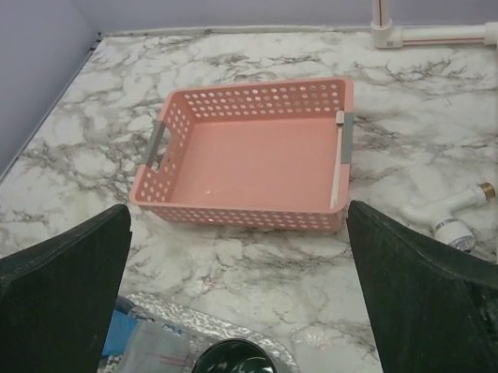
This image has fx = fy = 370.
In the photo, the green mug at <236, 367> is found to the left of the gripper.
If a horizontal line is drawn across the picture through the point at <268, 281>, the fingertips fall above it.
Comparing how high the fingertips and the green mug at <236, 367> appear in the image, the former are higher.
